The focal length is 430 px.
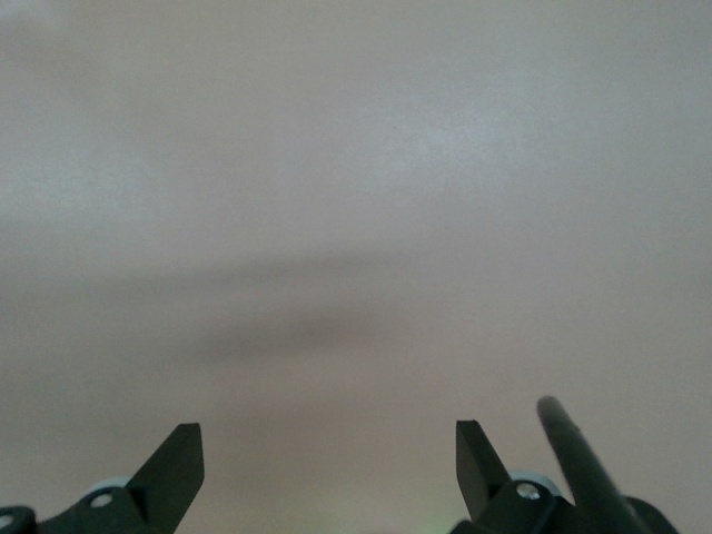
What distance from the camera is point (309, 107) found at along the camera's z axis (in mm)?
571

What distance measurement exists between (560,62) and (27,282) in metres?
0.804

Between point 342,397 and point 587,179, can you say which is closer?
point 587,179

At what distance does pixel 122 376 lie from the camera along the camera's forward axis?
65.3 cm

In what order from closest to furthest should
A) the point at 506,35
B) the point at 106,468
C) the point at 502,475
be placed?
the point at 502,475
the point at 506,35
the point at 106,468

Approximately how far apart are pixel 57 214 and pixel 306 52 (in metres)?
0.421

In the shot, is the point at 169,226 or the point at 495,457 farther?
the point at 169,226

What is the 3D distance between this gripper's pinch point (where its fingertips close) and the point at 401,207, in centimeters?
45.1

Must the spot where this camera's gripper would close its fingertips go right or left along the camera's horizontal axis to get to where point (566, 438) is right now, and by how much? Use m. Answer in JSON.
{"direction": "right", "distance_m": 0.225}

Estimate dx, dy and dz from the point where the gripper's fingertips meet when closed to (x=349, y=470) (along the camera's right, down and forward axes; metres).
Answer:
(-0.003, 0.249, 0.494)

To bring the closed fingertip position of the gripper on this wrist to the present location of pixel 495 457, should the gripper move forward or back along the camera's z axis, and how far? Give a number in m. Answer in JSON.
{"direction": "back", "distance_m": 0.043}

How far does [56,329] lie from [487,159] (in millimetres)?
675

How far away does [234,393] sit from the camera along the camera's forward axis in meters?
0.647

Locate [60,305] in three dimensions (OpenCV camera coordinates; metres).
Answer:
(-0.445, 0.055, 0.636)

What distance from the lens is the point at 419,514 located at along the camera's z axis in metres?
0.665

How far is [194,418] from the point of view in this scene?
65.8 cm

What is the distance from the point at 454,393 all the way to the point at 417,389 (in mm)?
54

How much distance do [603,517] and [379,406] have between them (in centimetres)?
56.4

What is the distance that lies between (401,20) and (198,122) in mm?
299

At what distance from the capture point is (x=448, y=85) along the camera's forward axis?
556 mm

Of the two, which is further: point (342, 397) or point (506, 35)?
point (342, 397)

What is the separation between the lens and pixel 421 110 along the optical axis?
56.3cm

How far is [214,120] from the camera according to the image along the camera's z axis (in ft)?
1.904

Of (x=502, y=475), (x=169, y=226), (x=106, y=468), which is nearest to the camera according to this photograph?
(x=502, y=475)

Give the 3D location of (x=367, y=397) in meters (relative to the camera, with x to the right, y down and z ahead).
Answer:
(0.013, 0.191, 0.636)

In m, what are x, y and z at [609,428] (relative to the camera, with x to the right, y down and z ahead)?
(0.367, 0.235, 0.624)

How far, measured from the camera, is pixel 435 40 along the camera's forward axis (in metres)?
0.548
